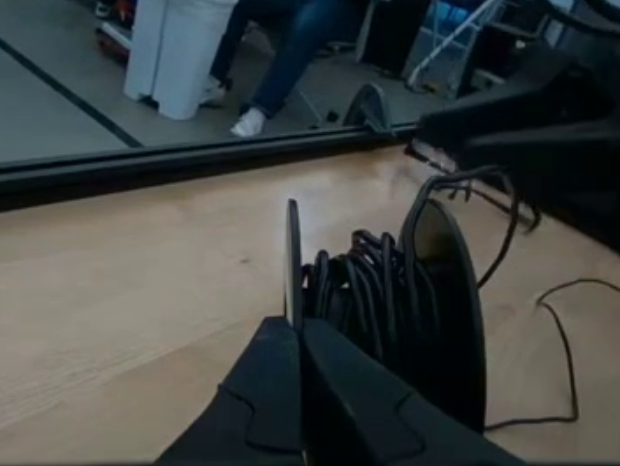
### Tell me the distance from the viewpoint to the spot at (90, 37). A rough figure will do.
130 in

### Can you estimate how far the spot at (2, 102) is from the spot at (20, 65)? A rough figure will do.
19 in

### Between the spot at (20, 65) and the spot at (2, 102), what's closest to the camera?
The spot at (2, 102)

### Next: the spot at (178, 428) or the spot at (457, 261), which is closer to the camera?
The spot at (457, 261)

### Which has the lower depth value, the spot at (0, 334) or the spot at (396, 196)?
The spot at (0, 334)

